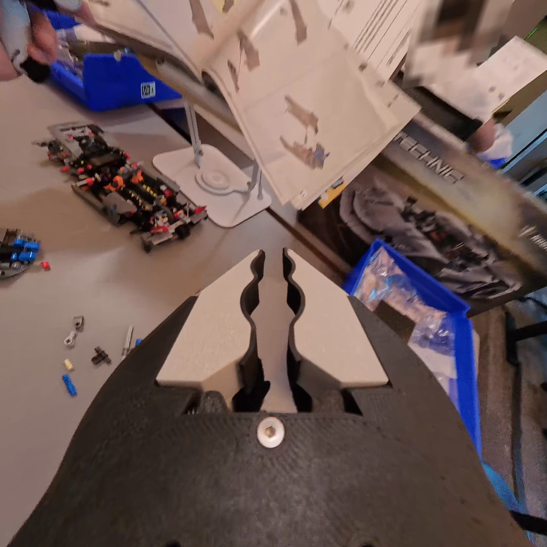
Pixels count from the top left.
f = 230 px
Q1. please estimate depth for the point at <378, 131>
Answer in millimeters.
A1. 343 millimeters

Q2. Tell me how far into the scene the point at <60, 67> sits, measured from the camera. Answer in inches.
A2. 17.3 inches

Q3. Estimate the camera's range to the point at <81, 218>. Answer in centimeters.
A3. 35.2 centimeters

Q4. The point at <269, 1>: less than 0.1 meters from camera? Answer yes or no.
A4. No

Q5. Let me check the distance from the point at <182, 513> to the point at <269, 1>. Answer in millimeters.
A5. 472 millimeters

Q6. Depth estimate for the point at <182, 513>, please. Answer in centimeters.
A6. 3.9 centimeters

